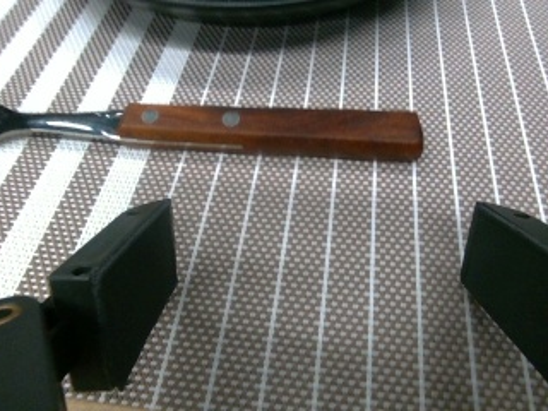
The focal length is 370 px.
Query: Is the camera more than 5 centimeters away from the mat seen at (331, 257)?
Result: Yes.
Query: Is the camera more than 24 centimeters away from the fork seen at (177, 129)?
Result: No.
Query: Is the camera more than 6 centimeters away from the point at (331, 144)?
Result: Yes.
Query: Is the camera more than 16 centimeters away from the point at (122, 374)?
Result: No.
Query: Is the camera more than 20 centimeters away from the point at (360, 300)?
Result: No.
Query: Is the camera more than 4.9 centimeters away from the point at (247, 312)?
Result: Yes.
